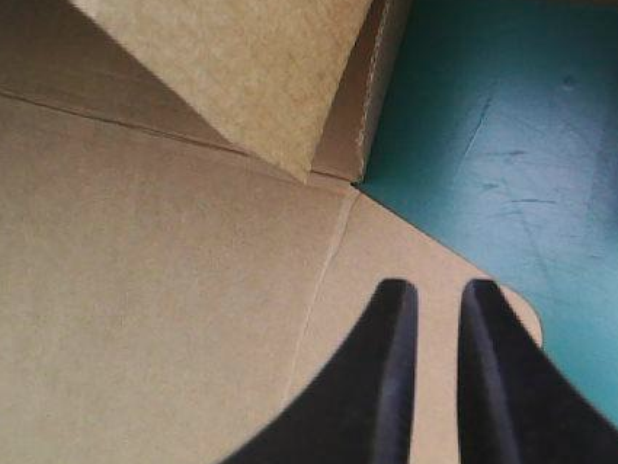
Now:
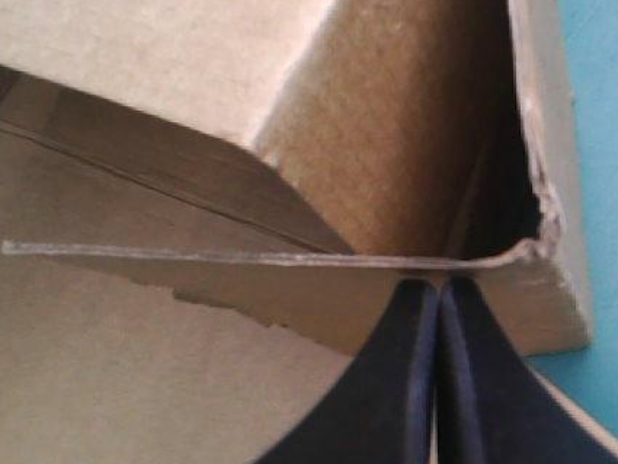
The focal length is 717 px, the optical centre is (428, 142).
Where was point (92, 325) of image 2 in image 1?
[0, 236]
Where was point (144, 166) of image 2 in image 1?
[30, 88]
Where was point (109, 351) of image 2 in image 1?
[19, 257]
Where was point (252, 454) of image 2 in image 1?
[162, 325]
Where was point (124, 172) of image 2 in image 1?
[11, 96]
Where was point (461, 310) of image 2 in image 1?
on the gripper
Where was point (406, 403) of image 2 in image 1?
on the gripper
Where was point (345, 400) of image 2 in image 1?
on the gripper
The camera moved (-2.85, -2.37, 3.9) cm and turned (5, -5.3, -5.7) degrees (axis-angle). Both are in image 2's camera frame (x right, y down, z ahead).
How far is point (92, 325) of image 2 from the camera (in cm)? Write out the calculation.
In image 1: (0, 236)
Lens distortion: small
Corrected for the turn = (0, 236) rotated by (-5, 5.3, 5.7) degrees = (71, 256)
Disparity in y = 256 - 325 = -69 px
Pixels from centre = 256 - 142 = 114 px
Depth = (focal length × move down - pixels from centre × move ahead) / disparity = (717 × (-2.37) - 114 × 3.9) / (-69) = (-1699.29 - 444.6) / (-69) = -2143.89 / (-69) = 31.1 cm
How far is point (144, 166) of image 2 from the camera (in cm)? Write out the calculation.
In image 1: (30, 88)
Lens distortion: small
Corrected for the turn = (30, 88) rotated by (-5, 5.3, 5.7) degrees = (118, 118)
Disparity in y = 118 - 166 = -48 px
Pixels from centre = 118 - 142 = -24 px
Depth = (focal length × move down - pixels from centre × move ahead) / disparity = (717 × (-2.37) - (-24) × 3.9) / (-48) = (-1699.29 - (-93.6)) / (-48) = -1605.69 / (-48) = 33.5 cm
